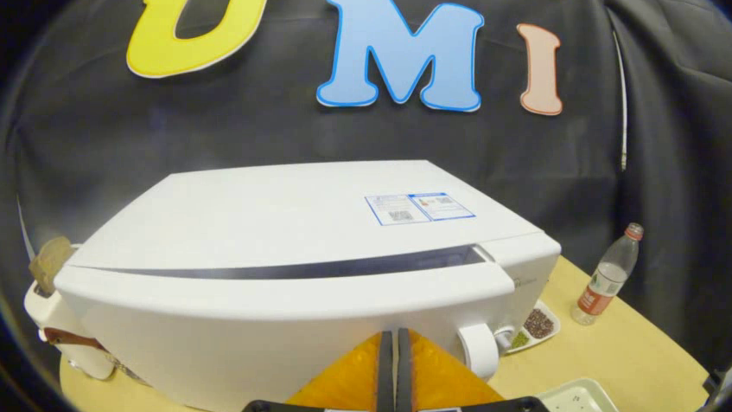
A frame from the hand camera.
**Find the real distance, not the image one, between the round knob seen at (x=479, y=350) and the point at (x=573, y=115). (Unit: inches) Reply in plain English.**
The point at (x=573, y=115) lies at a distance from the round knob seen at (x=479, y=350) of about 32.2 in.

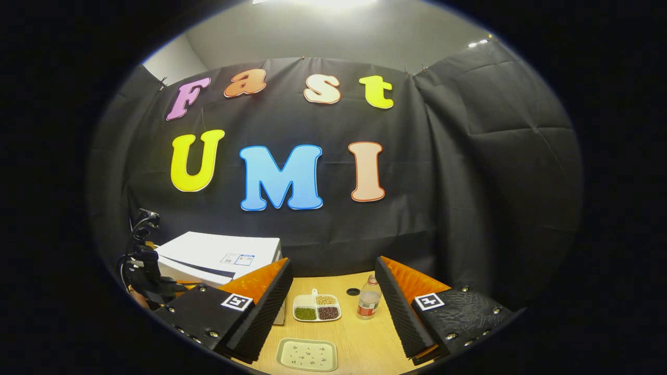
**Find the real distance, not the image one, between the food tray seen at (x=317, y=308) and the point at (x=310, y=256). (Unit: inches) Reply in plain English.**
The point at (x=310, y=256) lies at a distance from the food tray seen at (x=317, y=308) of about 10.1 in.

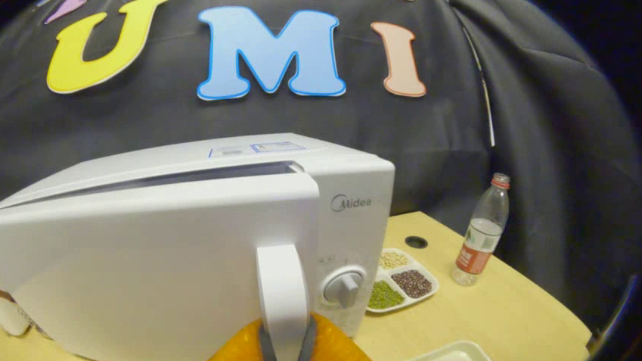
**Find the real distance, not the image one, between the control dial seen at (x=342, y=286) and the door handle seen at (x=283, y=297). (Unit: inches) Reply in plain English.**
The door handle seen at (x=283, y=297) lies at a distance from the control dial seen at (x=342, y=286) of about 4.5 in.

